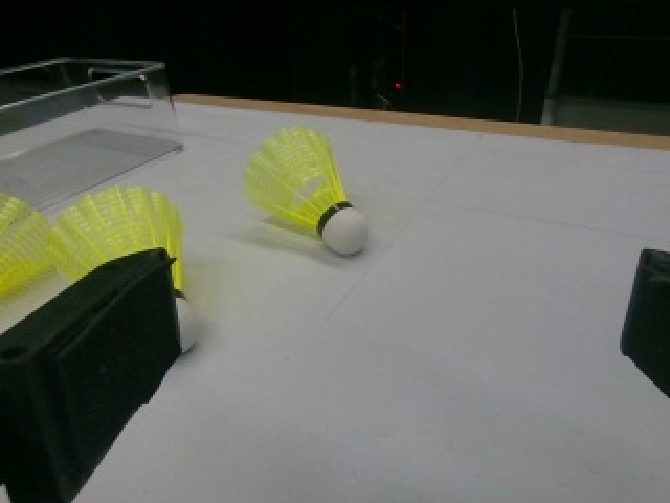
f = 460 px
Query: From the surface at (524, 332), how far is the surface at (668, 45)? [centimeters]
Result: 147.6
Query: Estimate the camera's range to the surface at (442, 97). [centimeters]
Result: 166.1
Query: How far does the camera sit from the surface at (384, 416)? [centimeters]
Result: 17.1
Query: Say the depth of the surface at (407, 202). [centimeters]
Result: 31.4
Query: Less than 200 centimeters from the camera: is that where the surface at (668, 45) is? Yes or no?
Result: Yes
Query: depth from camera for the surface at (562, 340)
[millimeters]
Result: 194
